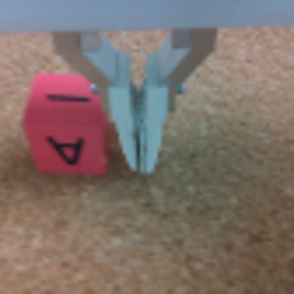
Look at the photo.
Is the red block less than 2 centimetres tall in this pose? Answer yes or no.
No.
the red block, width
3.5 centimetres.
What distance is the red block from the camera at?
16.2 centimetres.
